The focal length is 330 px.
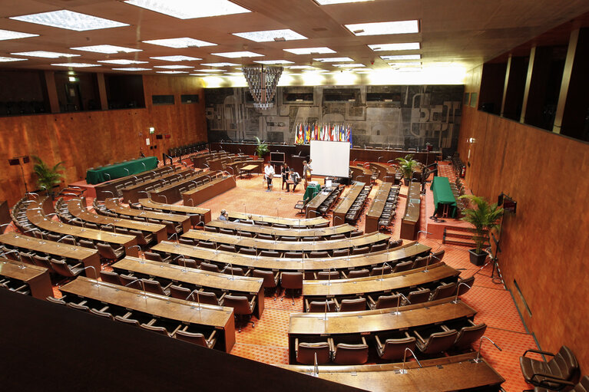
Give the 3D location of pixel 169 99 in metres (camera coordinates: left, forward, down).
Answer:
(10.24, 26.81, -7.92)

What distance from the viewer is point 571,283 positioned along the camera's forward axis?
5.42 meters

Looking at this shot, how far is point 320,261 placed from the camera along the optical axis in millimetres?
8758

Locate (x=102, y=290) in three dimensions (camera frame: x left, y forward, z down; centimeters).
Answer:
(417, 711, 205)

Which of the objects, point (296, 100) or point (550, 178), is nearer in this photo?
point (550, 178)

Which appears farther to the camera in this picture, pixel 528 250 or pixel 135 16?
pixel 528 250

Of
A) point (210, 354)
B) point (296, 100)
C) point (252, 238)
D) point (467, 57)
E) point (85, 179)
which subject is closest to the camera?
point (210, 354)

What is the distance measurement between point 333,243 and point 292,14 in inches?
253

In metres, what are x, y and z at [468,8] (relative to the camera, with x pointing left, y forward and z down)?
(-3.02, 5.68, -3.25)

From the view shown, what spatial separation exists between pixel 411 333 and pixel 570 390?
7.53ft

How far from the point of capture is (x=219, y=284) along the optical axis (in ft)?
24.3

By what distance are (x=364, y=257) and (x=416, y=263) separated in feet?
4.46

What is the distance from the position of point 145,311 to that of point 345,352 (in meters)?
3.84

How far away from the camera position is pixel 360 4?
17.1ft

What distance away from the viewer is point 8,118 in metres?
15.9

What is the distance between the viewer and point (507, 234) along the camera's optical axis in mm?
9336

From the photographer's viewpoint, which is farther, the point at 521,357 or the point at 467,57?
the point at 467,57

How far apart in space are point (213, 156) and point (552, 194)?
21.7m

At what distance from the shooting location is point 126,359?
33.2 inches

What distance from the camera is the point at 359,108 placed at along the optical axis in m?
26.9

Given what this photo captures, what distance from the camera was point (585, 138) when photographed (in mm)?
6895

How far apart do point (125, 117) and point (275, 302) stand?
20.1 metres

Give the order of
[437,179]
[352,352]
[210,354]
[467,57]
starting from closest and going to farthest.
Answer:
1. [210,354]
2. [352,352]
3. [467,57]
4. [437,179]
